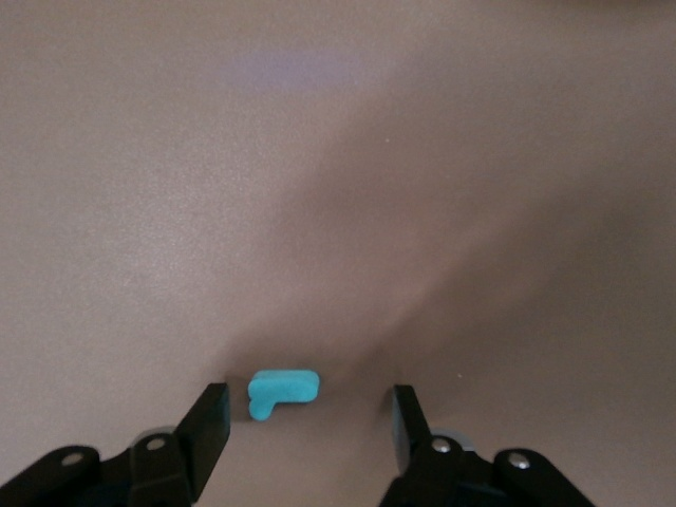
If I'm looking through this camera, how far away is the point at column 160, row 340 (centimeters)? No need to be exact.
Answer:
16 centimeters from the camera.
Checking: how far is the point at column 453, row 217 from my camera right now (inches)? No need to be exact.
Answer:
Roughly 6 inches from the viewpoint.
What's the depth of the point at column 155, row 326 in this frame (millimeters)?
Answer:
Roughly 157 millimeters from the viewpoint.
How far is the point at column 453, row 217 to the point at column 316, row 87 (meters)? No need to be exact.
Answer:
It's about 0.07 meters.
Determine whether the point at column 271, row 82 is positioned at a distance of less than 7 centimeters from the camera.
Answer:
nope
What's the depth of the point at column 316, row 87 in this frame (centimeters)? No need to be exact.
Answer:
It's 14 centimeters away.
